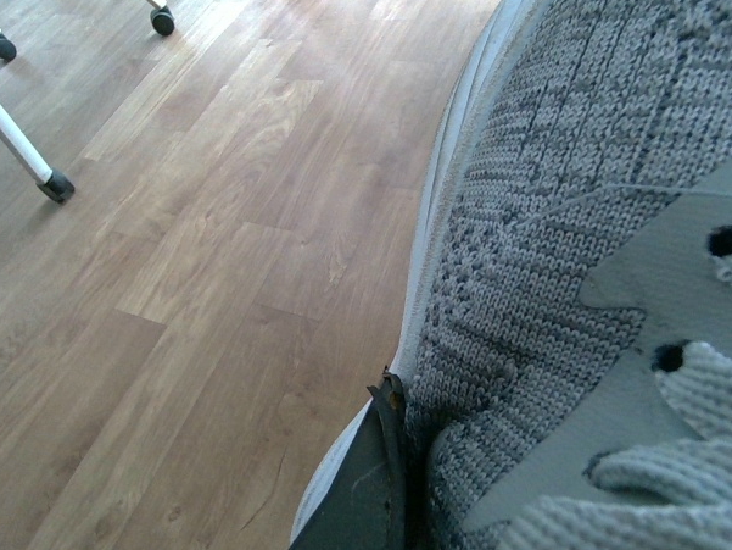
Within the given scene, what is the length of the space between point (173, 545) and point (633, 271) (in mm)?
618

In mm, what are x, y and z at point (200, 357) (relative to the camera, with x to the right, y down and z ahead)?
(-228, 114, 665)

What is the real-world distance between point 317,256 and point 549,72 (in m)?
0.636

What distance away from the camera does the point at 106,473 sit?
0.605m

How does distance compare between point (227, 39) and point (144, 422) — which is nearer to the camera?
point (144, 422)

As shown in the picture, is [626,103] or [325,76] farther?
[325,76]

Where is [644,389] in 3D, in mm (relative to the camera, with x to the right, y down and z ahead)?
(37, 15, 63)

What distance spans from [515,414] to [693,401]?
0.022 meters

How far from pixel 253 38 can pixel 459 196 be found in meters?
1.193

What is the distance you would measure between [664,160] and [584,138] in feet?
0.041

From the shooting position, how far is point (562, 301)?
0.068 meters

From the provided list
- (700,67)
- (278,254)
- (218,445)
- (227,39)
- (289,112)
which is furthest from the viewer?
(227,39)

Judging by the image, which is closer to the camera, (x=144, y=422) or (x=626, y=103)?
(x=626, y=103)

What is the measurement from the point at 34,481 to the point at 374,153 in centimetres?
67.1

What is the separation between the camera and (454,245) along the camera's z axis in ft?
0.287

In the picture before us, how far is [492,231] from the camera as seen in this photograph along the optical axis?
81 millimetres

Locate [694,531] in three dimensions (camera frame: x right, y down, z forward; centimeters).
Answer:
(3.6, 2.8, 5.2)

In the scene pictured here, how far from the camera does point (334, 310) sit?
655mm

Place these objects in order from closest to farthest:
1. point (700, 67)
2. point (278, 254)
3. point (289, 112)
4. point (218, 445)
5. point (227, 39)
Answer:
point (700, 67)
point (218, 445)
point (278, 254)
point (289, 112)
point (227, 39)

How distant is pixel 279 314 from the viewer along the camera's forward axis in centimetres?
67.3

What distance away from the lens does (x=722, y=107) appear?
64 mm

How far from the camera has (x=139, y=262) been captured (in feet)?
2.606

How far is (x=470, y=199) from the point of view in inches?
3.56
